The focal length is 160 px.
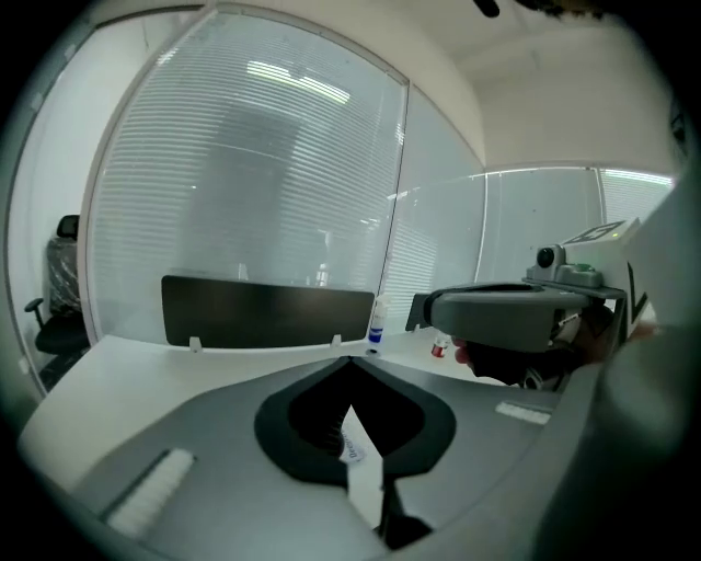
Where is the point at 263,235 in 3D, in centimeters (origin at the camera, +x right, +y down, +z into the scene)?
(-28.4, -14.3, 49.3)

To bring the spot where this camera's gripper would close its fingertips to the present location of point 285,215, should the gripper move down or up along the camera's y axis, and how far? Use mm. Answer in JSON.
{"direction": "up", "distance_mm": 268}

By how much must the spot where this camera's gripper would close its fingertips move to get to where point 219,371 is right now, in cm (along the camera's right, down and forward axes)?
(-38.3, 21.4, 25.2)

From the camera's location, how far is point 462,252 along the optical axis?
45.72 inches

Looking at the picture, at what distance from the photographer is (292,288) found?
1.768 ft

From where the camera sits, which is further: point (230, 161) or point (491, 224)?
point (491, 224)

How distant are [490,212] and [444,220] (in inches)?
33.57

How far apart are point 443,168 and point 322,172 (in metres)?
0.847

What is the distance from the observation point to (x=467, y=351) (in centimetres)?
9.9

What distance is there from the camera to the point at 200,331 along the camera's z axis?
0.401 meters

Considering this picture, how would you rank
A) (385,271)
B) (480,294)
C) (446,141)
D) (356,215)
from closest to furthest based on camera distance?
1. (480,294)
2. (356,215)
3. (385,271)
4. (446,141)

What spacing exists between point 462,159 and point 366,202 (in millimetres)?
1086

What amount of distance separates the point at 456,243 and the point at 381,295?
785 mm

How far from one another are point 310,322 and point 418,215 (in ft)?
2.495

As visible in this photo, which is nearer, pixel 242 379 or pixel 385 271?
pixel 242 379

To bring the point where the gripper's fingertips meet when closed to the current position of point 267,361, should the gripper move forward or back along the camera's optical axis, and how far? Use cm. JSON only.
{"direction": "forward", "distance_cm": 36.9}

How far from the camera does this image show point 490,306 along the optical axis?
6.3 centimetres

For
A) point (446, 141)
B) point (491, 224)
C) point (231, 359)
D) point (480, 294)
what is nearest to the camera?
point (480, 294)

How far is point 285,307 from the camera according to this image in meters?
0.535

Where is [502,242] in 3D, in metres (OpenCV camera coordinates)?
(1.382, -0.331, 1.179)

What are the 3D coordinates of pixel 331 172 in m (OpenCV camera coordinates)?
(-0.073, -0.402, 0.559)

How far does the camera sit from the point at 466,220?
3.672 ft

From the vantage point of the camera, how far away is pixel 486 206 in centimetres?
127.6

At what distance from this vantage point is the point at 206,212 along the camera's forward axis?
385 millimetres

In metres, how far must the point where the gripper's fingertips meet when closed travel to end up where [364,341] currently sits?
0.688

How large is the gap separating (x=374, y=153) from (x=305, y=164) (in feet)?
1.079

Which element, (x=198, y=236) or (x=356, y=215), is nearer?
(x=198, y=236)
